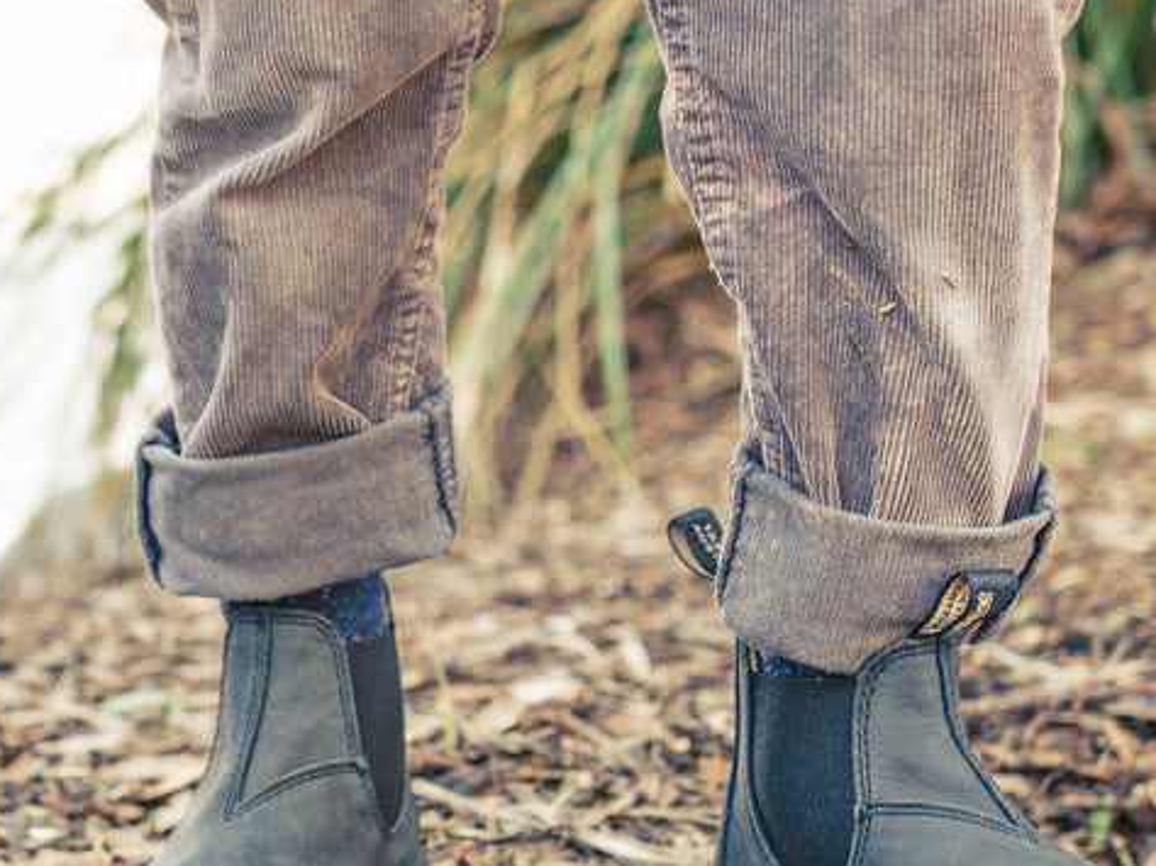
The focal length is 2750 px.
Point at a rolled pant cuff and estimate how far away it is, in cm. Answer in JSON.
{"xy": [849, 569], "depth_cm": 86.5}
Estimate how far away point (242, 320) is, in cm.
88.8
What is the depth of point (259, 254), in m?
0.880
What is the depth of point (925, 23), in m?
0.812
